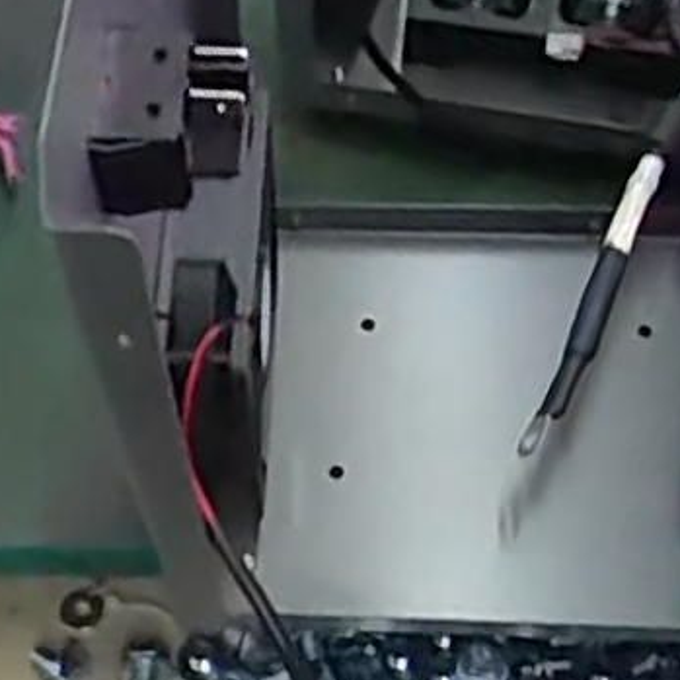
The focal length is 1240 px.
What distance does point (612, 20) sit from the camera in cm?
48.2

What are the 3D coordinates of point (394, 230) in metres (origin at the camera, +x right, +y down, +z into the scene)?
(0.019, -0.039, 0.450)

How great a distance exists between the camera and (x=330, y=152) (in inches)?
19.97

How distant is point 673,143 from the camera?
1.409 ft

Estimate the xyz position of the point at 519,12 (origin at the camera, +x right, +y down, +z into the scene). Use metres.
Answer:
(0.069, -0.125, 0.491)

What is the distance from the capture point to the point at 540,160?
0.501m

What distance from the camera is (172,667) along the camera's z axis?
1.462 ft

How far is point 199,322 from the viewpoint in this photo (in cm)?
31.7

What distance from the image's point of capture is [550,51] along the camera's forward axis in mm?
492

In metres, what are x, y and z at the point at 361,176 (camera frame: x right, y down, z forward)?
(0.008, -0.065, 0.503)

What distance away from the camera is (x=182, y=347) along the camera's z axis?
313 mm

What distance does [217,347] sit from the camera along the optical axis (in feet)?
1.028
